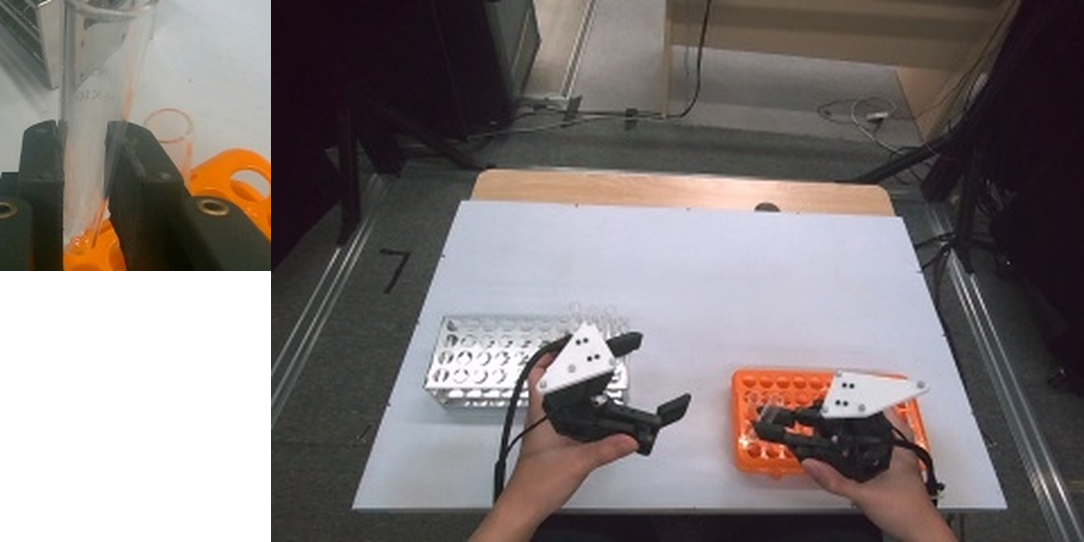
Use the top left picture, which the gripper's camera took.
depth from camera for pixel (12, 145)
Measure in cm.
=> Approx. 25.3 centimetres
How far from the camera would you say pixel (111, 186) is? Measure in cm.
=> Approx. 9.5 centimetres
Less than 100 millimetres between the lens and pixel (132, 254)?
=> Yep
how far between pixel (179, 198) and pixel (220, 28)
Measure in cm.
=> Approx. 28.4 centimetres
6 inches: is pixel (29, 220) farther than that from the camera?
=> Nope
